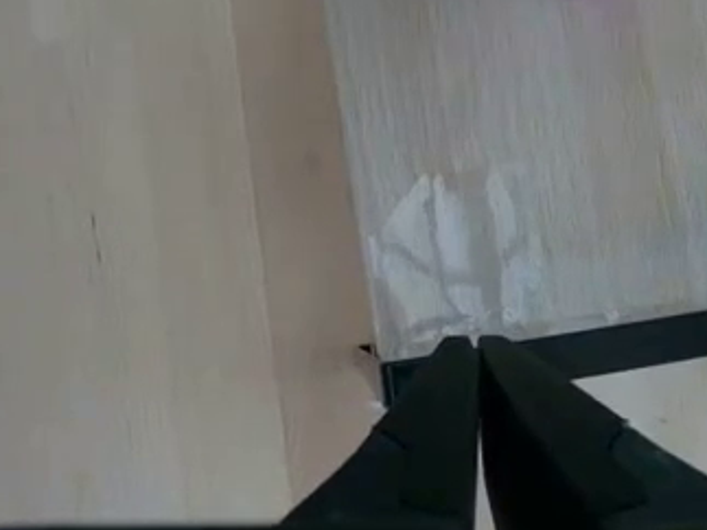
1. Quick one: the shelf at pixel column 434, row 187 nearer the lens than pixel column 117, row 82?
Yes
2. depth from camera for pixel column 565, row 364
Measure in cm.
The depth is 16.5 centimetres.
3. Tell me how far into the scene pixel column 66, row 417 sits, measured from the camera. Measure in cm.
I'd estimate 33.6 centimetres.
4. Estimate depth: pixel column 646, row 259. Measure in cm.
Close to 20.1 centimetres.
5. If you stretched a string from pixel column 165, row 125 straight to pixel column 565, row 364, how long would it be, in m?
They're about 0.248 metres apart.
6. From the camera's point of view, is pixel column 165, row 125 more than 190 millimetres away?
Yes
